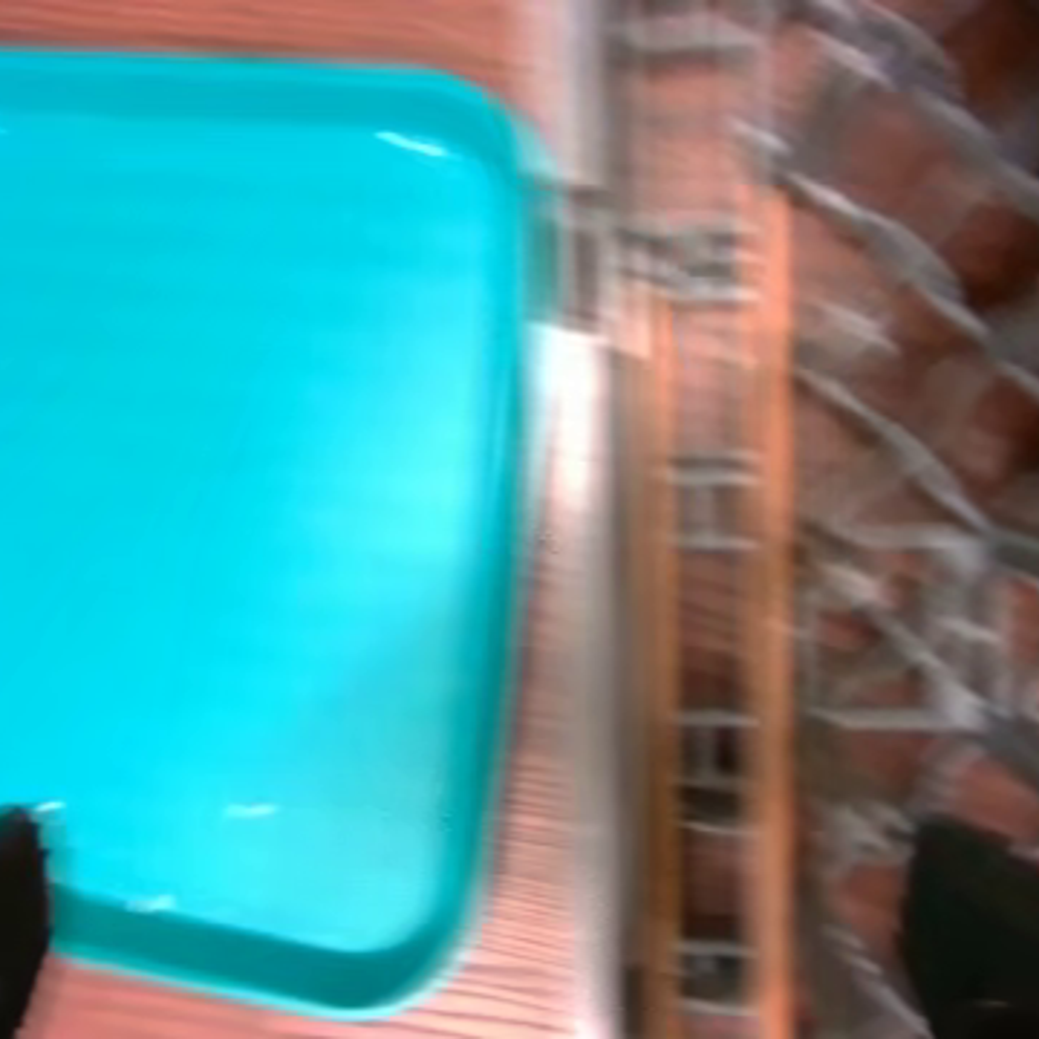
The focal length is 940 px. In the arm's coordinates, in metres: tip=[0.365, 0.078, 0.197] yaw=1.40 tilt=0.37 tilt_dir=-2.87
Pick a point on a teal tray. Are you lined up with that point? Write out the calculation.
Teal tray: pixel (41, 327)
Going straight down, the gripper lands at: (582, 566)
Offset right in the image ~ -0.187 m
Offset up in the image ~ 0.077 m
Image right, in the arm's axes = (cos(yaw), sin(yaw)) = (cos(1.40), sin(1.40)) = (0.170, 0.985)
Image up, in the arm's axes = (-sin(yaw), cos(yaw)) = (-0.985, 0.170)
Move = offset right * image right + offset up * image up = -0.187 * (0.170, 0.985) + 0.077 * (-0.985, 0.170) = (-0.108, -0.171) m
Goal = tip + move = (0.365, 0.078) + (-0.108, -0.171) = (0.257, -0.093) m
Distance to move = sqrt((-0.108)**2 + (-0.171)**2) = 0.202 m
Lined up (within 0.02 m)? 0.202 >= 0.02, so no
